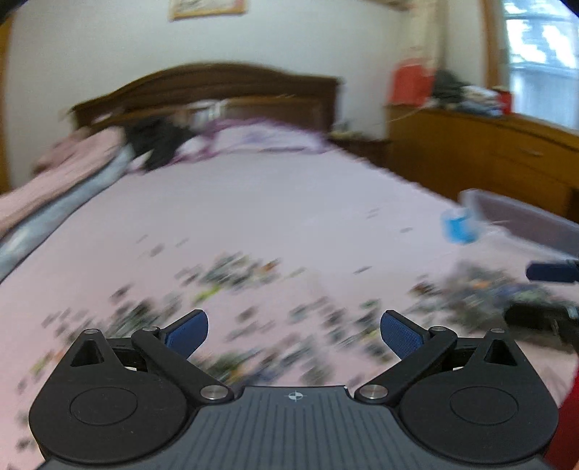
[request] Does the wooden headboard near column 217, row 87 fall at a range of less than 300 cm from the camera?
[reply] yep
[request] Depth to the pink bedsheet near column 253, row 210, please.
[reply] 64 cm
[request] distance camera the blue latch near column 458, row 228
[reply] 30 cm
